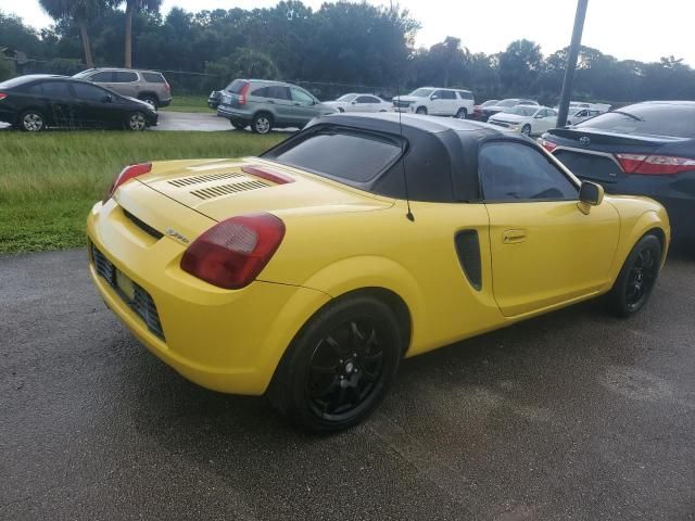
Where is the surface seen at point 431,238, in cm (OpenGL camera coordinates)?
(41, 11, -274)

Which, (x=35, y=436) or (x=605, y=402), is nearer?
(x=35, y=436)

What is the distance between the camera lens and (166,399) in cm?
281

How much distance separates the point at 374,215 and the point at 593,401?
1674mm

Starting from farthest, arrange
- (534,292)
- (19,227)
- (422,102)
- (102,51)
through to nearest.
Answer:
(102,51) → (422,102) → (19,227) → (534,292)

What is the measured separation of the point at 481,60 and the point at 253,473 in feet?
245

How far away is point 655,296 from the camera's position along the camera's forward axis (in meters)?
4.93

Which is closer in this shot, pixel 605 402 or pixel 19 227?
pixel 605 402

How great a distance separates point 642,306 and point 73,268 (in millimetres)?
4624

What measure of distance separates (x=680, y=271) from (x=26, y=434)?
5.80m

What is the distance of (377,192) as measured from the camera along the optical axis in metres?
2.85

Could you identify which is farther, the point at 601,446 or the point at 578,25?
the point at 578,25

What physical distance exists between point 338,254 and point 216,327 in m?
0.59

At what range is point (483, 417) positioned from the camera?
2871 millimetres

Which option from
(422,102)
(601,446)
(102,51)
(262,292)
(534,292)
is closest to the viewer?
(262,292)

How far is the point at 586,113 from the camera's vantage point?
30.6 metres

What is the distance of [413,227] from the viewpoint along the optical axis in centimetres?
269

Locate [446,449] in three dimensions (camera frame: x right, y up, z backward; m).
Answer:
(0.46, -0.87, -2.59)

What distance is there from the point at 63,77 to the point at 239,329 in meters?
15.1

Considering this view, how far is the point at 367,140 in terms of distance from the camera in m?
3.29

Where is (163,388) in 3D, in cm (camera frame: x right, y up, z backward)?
(-95, -66, -291)

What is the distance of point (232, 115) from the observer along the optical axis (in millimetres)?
18219

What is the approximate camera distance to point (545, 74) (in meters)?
66.4
